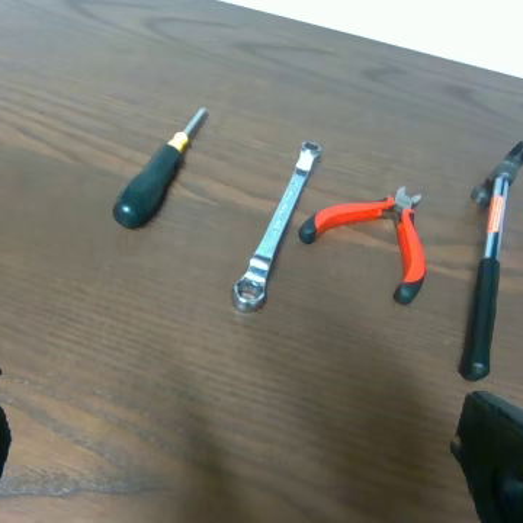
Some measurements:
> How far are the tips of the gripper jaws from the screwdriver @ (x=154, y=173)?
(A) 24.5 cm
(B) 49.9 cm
(A) 24.5 cm
